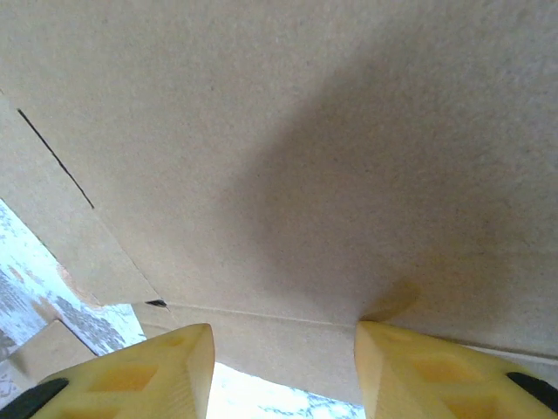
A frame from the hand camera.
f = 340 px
Length of the straight line joining pixel column 178, row 251 and pixel column 525, row 382? [mm] Roughly is fine.
About 101 mm.
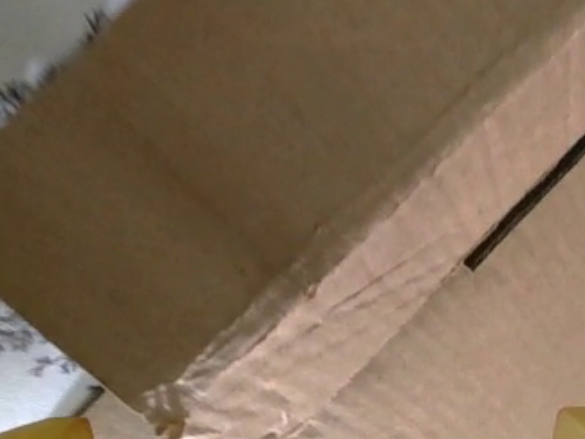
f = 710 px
Length of the straight line joining pixel column 64, row 170 and pixel column 194, row 282? [mm] Roughly is fine.
About 21 mm.
